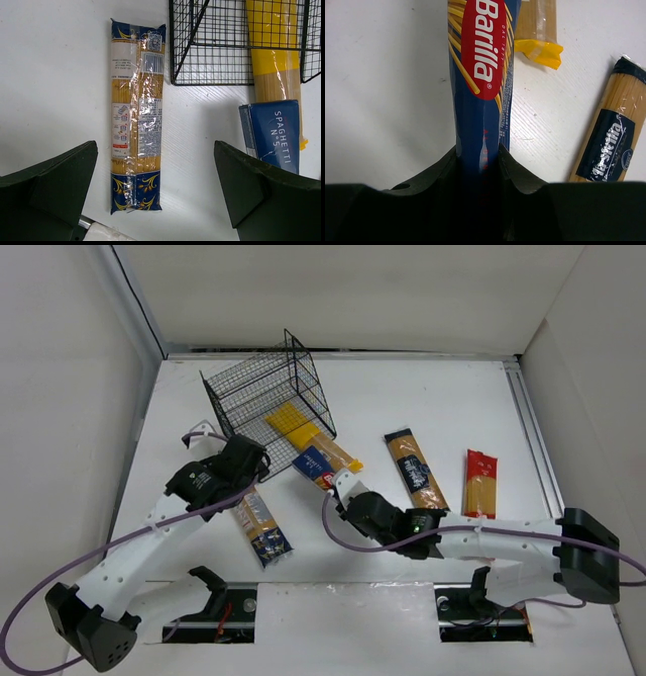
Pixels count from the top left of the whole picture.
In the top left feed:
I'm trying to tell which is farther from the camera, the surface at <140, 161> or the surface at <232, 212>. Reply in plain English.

The surface at <140, 161> is the farther one.

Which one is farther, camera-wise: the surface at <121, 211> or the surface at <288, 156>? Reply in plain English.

The more distant is the surface at <121, 211>.

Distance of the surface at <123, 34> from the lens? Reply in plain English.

It's 26.4 centimeters away.

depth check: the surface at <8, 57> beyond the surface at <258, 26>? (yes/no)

no

